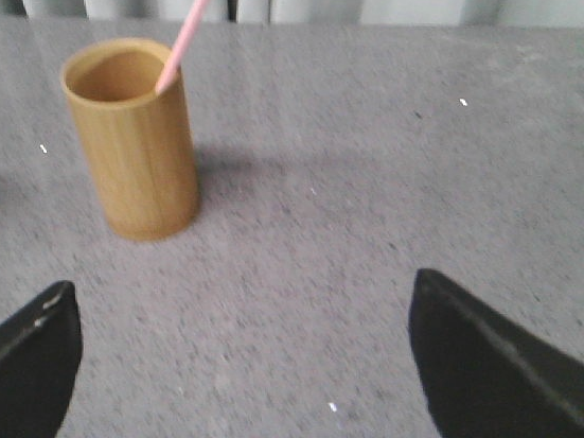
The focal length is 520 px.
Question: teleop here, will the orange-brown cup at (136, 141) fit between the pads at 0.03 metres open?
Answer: no

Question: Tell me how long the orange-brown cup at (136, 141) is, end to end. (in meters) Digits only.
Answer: 0.148

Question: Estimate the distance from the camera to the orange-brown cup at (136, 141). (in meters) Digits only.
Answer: 0.332

